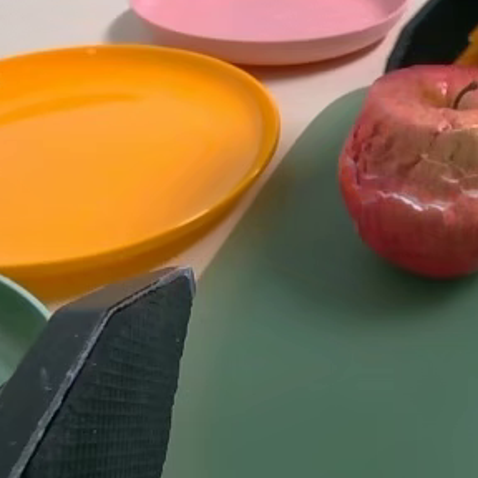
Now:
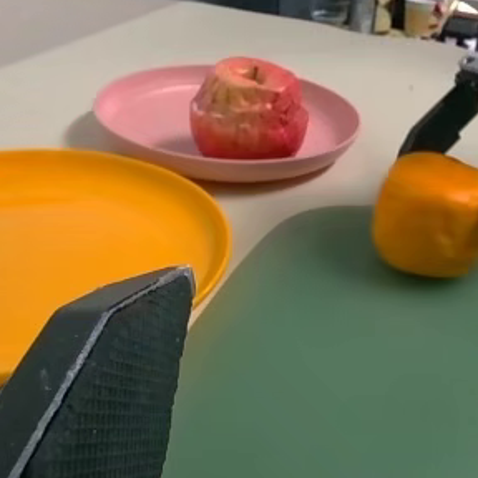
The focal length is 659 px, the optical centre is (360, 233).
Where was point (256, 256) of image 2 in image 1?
[309, 136]
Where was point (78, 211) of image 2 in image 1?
[125, 105]
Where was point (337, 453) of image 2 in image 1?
[405, 325]
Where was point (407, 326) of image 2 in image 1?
hidden
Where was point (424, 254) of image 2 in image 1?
out of view
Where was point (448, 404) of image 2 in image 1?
out of view
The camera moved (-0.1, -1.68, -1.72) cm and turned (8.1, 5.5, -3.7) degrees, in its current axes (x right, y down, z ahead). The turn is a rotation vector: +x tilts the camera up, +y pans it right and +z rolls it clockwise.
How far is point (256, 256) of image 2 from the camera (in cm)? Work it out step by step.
Same point in image 1: (309, 136)
Lens distortion: small
Corrected for the turn = (309, 136) rotated by (-8.1, -5.5, 3.7) degrees = (249, 224)
Parallax in y = 224 − 256 = -32 px
Pixels from centre = 224 − 233 = -9 px
Depth = (focal length × move down − pixels from centre × move ahead) ÷ parallax = (659 × (-1.68) − (-9) × (-1.72)) ÷ (-32) = (-1107.12 − 15.48) ÷ (-32) = -1122.6 ÷ (-32) = 35.1 cm
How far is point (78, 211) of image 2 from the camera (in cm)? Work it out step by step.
Same point in image 1: (125, 105)
Lens distortion: small
Corrected for the turn = (125, 105) rotated by (-8.1, -5.5, 3.7) degrees = (62, 179)
Parallax in y = 179 − 211 = -32 px
Pixels from centre = 179 − 233 = -54 px
Depth = (focal length × move down − pixels from centre × move ahead) ÷ parallax = (659 × (-1.68) − (-54) × (-1.72)) ÷ (-32) = (-1107.12 − 92.88) ÷ (-32) = -1200 ÷ (-32) = 37.5 cm
